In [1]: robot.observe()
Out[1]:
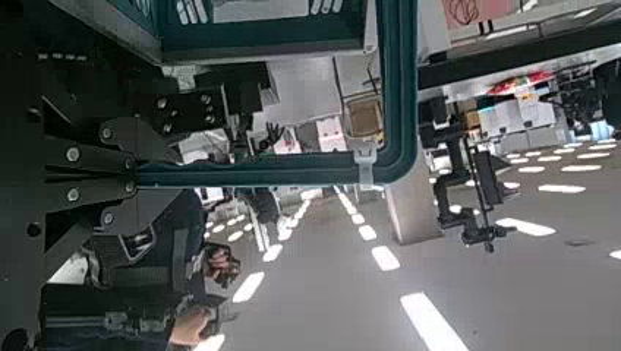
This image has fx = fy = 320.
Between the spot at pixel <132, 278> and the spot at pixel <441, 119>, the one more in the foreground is the spot at pixel <132, 278>.
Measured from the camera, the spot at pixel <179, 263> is 949 millimeters away.
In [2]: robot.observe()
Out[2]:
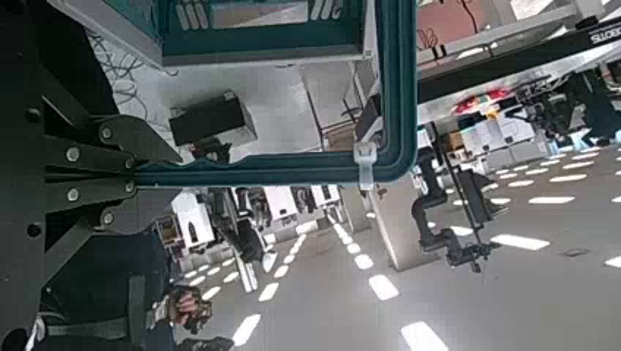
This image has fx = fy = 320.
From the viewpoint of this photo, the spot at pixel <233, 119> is 2400 millimeters away.
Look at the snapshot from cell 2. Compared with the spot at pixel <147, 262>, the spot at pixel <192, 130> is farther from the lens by 1460 millimeters.
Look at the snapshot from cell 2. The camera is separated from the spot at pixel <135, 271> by 899 millimeters.
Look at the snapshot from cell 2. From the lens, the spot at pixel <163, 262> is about 1006 millimeters away.
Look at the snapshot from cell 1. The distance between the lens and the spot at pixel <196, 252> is 1012 millimeters.
